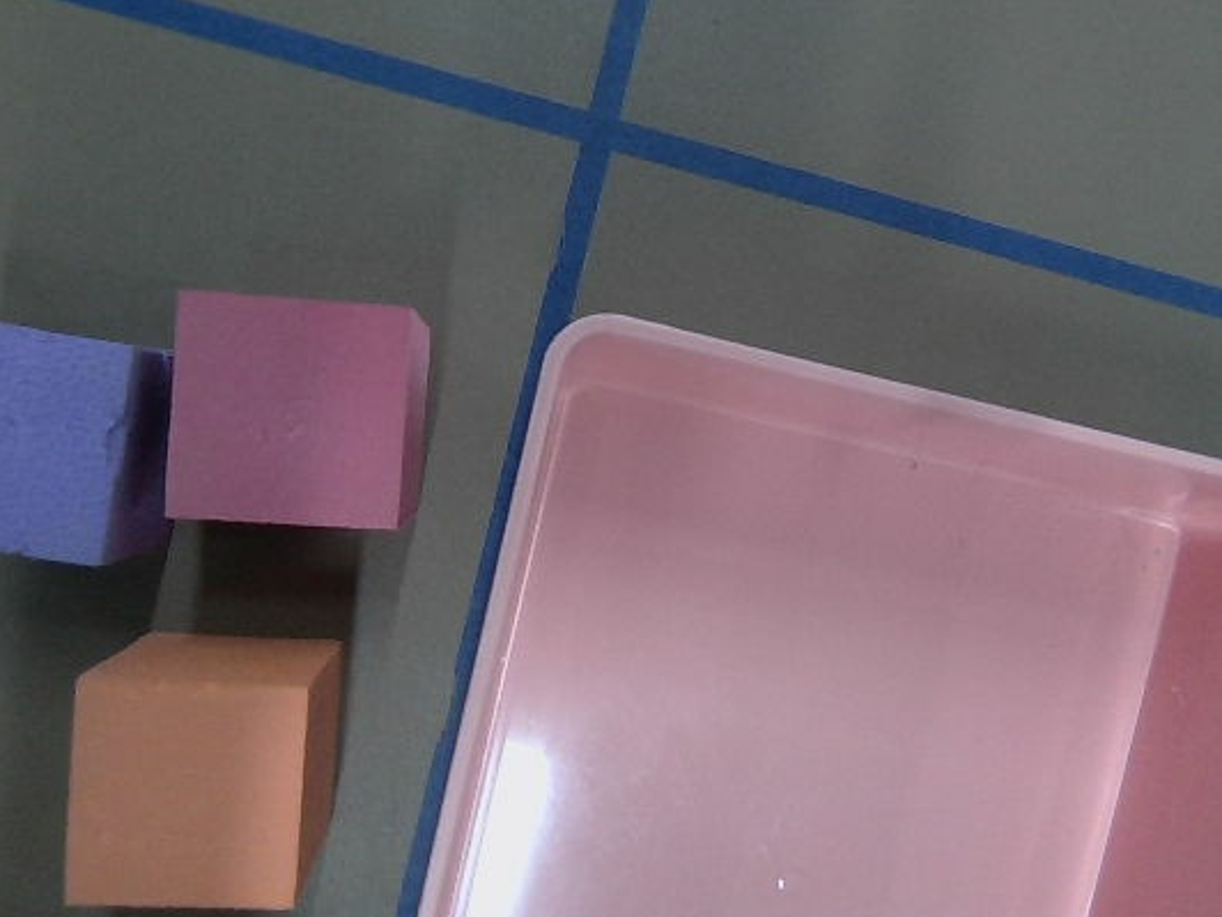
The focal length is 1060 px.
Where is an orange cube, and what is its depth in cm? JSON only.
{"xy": [203, 734], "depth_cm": 28.4}
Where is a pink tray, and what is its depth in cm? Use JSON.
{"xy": [906, 715], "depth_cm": 36.4}
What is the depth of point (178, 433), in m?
0.28
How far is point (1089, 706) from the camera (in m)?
0.37
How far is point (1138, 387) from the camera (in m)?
0.37
